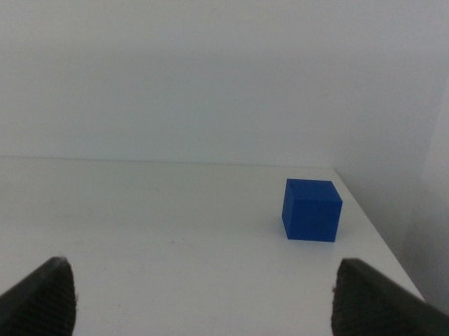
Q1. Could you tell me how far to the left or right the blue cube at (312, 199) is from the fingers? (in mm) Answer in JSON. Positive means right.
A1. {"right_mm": 132}

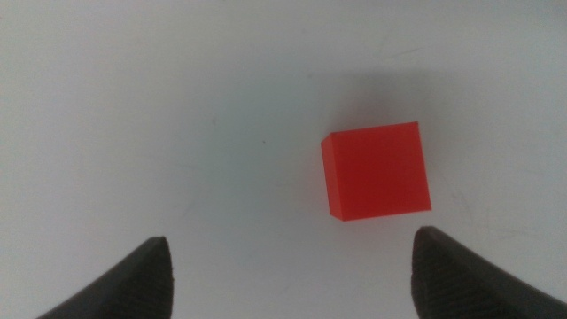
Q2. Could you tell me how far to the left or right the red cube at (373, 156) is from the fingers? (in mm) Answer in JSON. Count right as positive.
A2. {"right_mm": 45}

